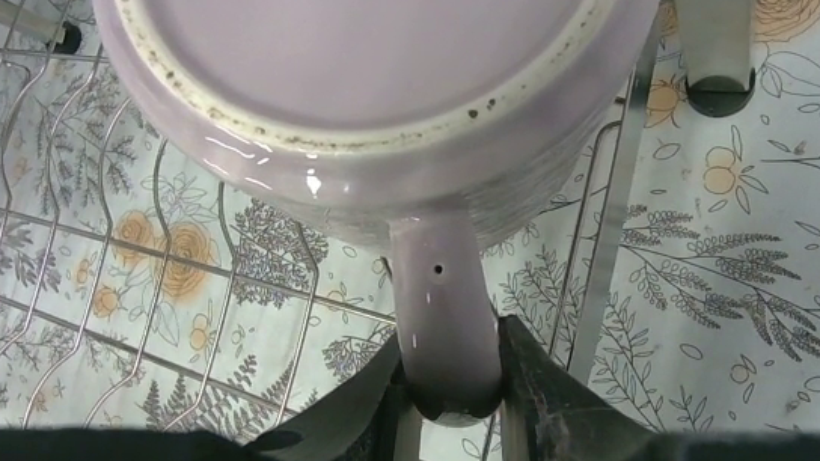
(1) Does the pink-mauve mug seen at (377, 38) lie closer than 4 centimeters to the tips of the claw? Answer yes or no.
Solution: no
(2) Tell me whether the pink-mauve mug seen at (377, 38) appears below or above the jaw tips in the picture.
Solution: above
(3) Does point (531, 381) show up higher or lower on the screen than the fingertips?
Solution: lower
